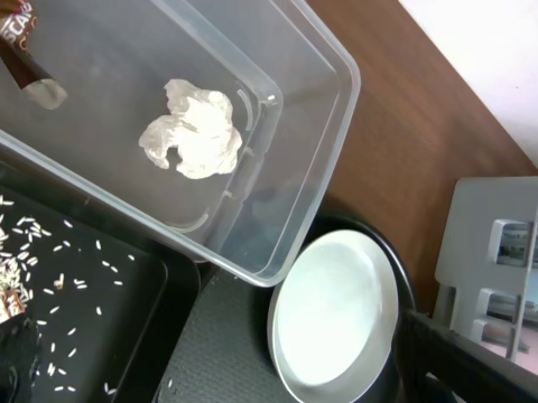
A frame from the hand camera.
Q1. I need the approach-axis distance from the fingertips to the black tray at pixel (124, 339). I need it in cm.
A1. Roughly 14 cm ahead of the tips.

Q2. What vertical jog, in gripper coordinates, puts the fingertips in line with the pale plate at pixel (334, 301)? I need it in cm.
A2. Move the gripper 20 cm down.

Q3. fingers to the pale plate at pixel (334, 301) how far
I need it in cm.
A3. 34 cm away.

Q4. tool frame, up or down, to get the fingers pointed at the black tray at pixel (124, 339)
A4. It's down in the gripper's frame.

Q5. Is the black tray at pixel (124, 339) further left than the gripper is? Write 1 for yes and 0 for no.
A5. 1

